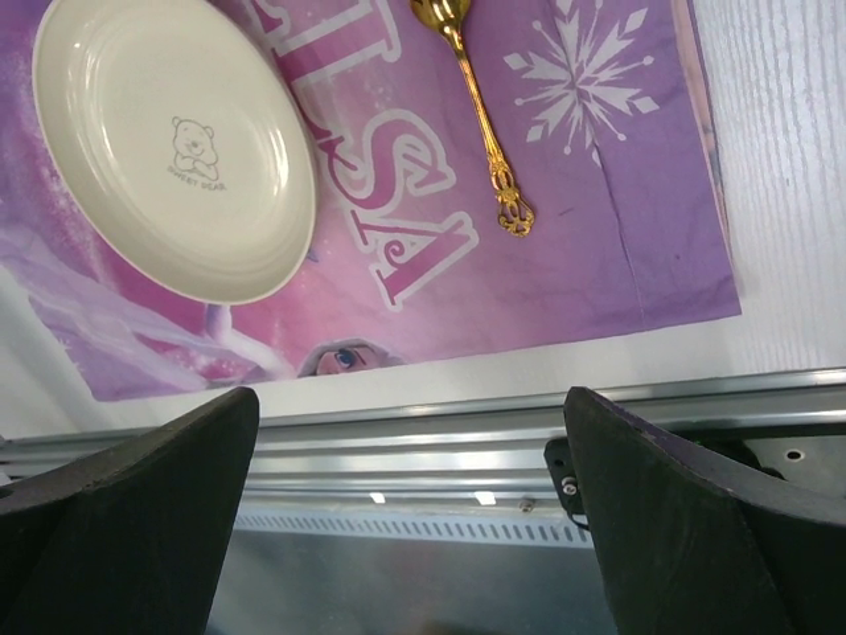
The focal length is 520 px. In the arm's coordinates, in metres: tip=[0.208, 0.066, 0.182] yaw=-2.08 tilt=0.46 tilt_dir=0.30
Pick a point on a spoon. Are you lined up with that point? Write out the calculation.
Spoon: pixel (516, 205)
Going straight down, the gripper lands at: (517, 206)
Gap right in the picture ~ -0.001 m
Gap up in the picture ~ 0.000 m
Picture right, in the arm's axes = (cos(yaw), sin(yaw)) = (cos(-2.08), sin(-2.08)) = (-0.487, -0.873)
Picture up, in the arm's axes = (-sin(yaw), cos(yaw)) = (0.873, -0.487)
Move = gap right * picture right + gap up * picture up = -0.001 * (-0.487, -0.873) + 0.000 * (0.873, -0.487) = (0.000, 0.001) m
New position = tip + move = (0.208, 0.066) + (0.000, 0.001) = (0.208, 0.067) m
Distance to move = sqrt(0.000**2 + 0.001**2) = 0.001 m
Lined up (within 0.02 m)? 0.001 < 0.02, so yes
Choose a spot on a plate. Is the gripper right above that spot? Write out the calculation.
Plate: pixel (177, 139)
Going straight down, the gripper lands at: (517, 206)
Gap right in the picture ~ -0.221 m
Gap up in the picture ~ 0.018 m
Picture right, in the arm's axes = (cos(yaw), sin(yaw)) = (cos(-2.08), sin(-2.08)) = (-0.487, -0.873)
Picture up, in the arm's axes = (-sin(yaw), cos(yaw)) = (0.873, -0.487)
Move = gap right * picture right + gap up * picture up = -0.221 * (-0.487, -0.873) + 0.018 * (0.873, -0.487) = (0.123, 0.184) m
New position = tip + move = (0.208, 0.066) + (0.123, 0.184) = (0.331, 0.250) m
Distance to move = sqrt(0.123**2 + 0.184**2) = 0.221 m
Lined up (within 0.02 m)? 0.221 >= 0.02, so no
